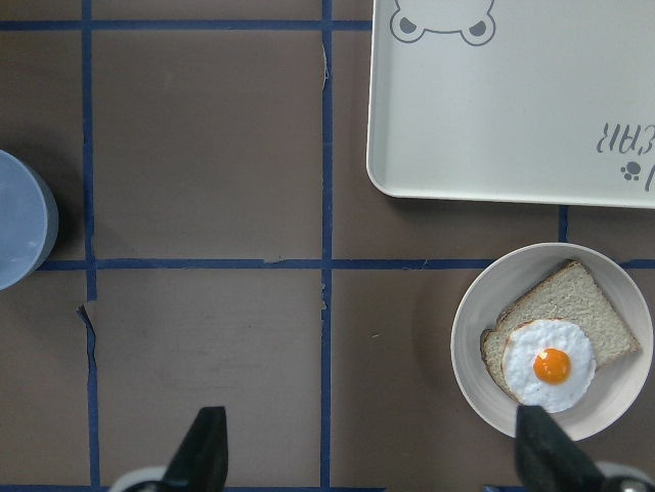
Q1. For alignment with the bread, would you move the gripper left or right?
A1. right

